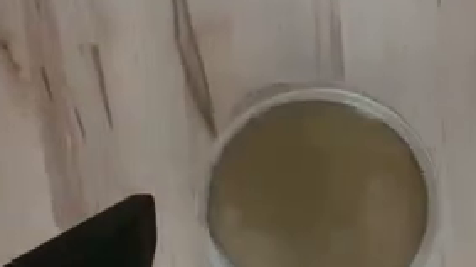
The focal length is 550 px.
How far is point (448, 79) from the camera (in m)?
0.24
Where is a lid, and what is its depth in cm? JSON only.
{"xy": [317, 202], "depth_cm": 13.1}
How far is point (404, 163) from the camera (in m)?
0.13
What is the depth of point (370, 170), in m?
0.13
